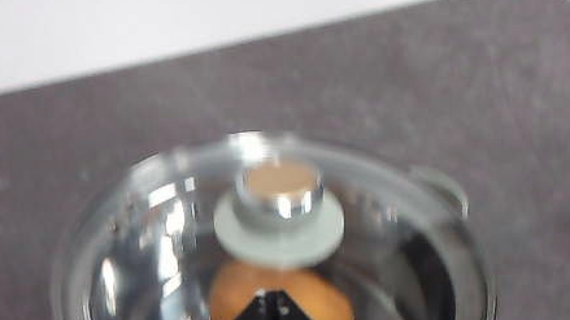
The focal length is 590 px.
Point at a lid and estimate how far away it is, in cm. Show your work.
Pixel: (234, 217)
Endpoints: (53, 276), (487, 276)
Size in pixels = 487 − 53 = 434 px
Actual size ≈ 23.7 cm
Distance from the camera = focal length × actual size / size in pixels = 590 × 23.7 / 434 = 32.2 cm
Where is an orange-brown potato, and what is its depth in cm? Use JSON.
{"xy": [238, 281], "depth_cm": 36.9}
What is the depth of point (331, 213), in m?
0.30
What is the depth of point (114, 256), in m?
0.35
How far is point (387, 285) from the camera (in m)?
0.40
